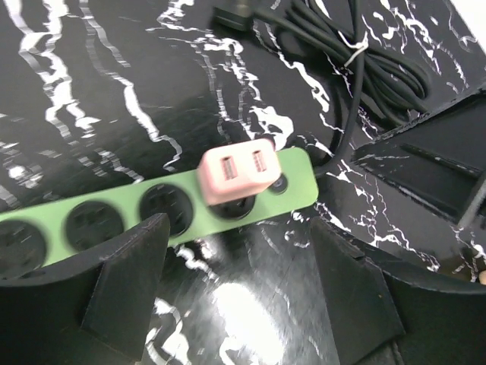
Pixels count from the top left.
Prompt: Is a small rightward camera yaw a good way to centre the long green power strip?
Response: No.

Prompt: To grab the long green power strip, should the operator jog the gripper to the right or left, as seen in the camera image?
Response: Left.

